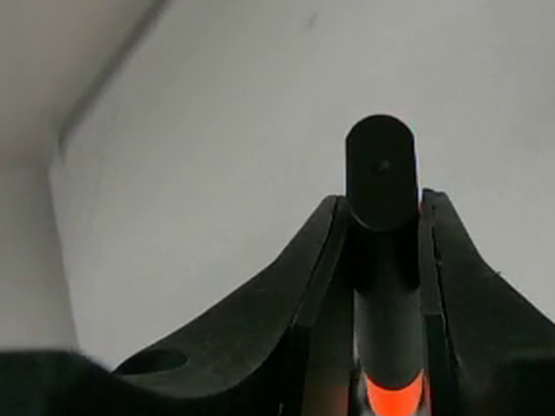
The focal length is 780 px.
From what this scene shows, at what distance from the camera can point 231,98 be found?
0.583 m

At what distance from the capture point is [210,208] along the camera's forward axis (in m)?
0.622

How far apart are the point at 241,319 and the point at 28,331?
2.886 ft

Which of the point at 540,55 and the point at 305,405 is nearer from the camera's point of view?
the point at 305,405

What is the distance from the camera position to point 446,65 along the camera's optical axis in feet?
1.298

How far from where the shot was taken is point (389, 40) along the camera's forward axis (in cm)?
43.1

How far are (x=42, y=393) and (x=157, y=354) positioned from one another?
0.151 ft

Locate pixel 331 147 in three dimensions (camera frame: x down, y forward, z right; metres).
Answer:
(-0.038, 0.486, 0.034)

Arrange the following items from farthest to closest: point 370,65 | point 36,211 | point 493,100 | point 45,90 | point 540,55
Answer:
point 36,211
point 45,90
point 370,65
point 493,100
point 540,55

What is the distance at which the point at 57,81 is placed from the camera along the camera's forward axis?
0.798 m

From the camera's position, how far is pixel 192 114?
639 mm

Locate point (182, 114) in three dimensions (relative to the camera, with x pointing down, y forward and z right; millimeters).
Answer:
(-78, 652, -76)

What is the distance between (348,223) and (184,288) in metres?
0.549

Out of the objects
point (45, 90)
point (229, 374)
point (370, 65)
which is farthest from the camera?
point (45, 90)

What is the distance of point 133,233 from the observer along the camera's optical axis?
2.454 ft

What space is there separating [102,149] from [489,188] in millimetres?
508

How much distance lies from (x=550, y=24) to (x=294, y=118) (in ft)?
0.706

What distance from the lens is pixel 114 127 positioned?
77.7 centimetres

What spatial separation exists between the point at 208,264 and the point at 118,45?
0.836ft

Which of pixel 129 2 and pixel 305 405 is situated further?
pixel 129 2

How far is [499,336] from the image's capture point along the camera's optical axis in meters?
0.080

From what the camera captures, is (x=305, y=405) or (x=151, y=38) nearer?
(x=305, y=405)

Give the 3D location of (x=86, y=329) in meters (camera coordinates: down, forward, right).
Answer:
(0.121, 0.862, -0.191)
